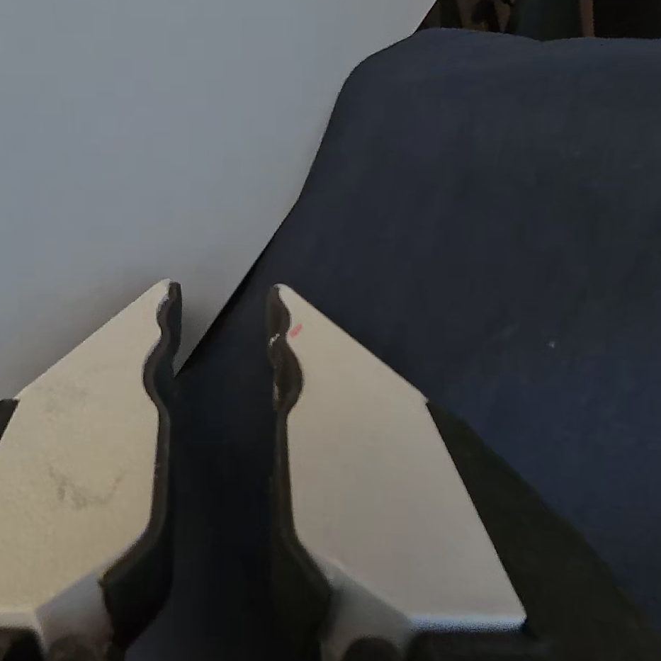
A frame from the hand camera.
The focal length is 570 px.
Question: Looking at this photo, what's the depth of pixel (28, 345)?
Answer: about 12.6 centimeters

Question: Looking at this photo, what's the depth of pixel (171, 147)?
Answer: about 15.7 centimeters

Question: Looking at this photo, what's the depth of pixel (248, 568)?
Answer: about 15.7 centimeters

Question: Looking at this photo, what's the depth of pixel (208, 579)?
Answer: about 16.0 centimeters

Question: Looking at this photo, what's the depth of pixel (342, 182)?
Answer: about 19.6 centimeters

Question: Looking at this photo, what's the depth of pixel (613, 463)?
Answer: about 11.6 centimeters

